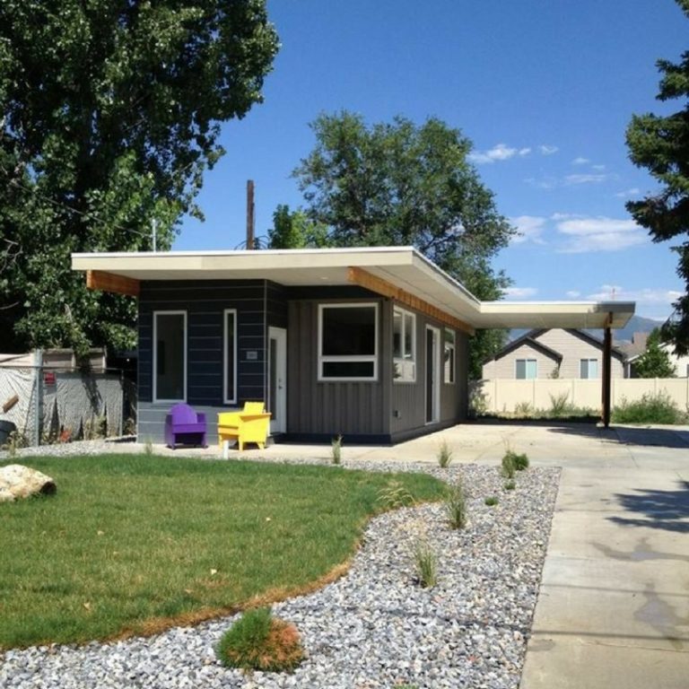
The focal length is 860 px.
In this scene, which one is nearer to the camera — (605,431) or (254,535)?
(254,535)

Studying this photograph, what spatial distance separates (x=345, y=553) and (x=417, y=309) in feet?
40.6

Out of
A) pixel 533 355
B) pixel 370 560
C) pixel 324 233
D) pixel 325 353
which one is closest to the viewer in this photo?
pixel 370 560

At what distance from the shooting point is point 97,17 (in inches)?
843

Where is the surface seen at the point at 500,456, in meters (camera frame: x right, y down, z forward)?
(2.62, 1.88, 14.50)

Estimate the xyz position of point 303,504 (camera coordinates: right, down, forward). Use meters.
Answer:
(-0.41, 1.61, 8.67)

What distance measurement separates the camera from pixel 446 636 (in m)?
4.96

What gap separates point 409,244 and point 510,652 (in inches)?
1290

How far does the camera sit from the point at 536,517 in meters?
8.58

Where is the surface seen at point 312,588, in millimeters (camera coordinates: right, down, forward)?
(-217, 1663, 5852)

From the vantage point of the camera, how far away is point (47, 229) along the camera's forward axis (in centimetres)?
2088

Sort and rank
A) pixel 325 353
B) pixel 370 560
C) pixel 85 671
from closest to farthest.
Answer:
pixel 85 671
pixel 370 560
pixel 325 353

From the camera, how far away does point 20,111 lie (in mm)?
23250

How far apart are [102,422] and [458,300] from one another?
8.27m

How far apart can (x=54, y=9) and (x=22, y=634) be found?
19.8m

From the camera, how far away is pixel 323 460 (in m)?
13.1

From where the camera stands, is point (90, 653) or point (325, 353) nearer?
point (90, 653)

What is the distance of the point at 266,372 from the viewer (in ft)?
51.2

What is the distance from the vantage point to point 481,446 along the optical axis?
16641mm

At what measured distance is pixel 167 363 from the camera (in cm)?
1639

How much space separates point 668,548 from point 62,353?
46.5ft

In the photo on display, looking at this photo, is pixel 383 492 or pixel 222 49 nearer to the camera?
pixel 383 492

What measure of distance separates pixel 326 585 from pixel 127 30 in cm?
1982
